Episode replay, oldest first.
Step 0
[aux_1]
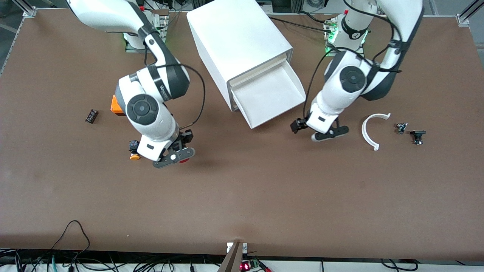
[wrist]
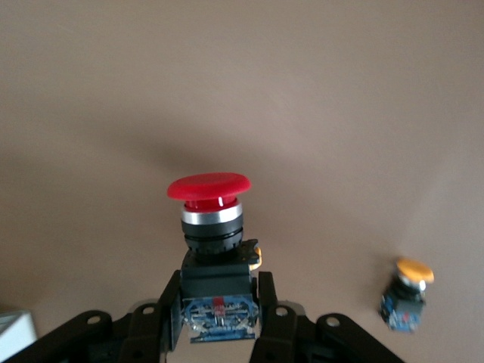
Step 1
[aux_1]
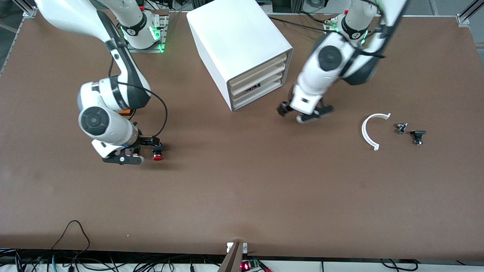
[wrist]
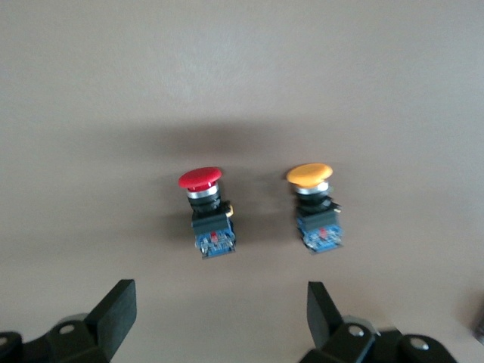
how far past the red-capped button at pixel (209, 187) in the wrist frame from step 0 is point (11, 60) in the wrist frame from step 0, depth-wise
Relative to the red-capped button at pixel (209, 187) in the wrist frame from step 0, point (11, 60) in the wrist frame from step 0 is further back by 15.6 centimetres.

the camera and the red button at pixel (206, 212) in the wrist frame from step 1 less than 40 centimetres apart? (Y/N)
Y

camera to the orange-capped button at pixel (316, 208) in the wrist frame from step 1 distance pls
The z-distance from the camera to the orange-capped button at pixel (316, 208) in the wrist frame from step 1 is 26.9 centimetres.

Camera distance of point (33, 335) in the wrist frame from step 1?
The z-distance from the camera to point (33, 335) in the wrist frame from step 1 is 30.8 centimetres.

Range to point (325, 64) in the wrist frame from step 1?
Point (325, 64) in the wrist frame from step 1 sits 25.8 centimetres from the camera.

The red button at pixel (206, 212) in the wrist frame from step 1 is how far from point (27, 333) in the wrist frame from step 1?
The distance from point (27, 333) in the wrist frame from step 1 to the red button at pixel (206, 212) in the wrist frame from step 1 is 23.9 centimetres.

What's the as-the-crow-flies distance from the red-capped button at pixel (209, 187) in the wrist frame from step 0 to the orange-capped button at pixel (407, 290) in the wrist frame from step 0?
The straight-line distance between the red-capped button at pixel (209, 187) in the wrist frame from step 0 and the orange-capped button at pixel (407, 290) in the wrist frame from step 0 is 31.2 centimetres.

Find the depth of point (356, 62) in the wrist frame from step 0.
The z-distance from the camera to point (356, 62) in the wrist frame from step 0 is 30.1 centimetres.

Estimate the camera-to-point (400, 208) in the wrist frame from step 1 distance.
From where the picture was taken, point (400, 208) in the wrist frame from step 1 is about 30.2 centimetres away.

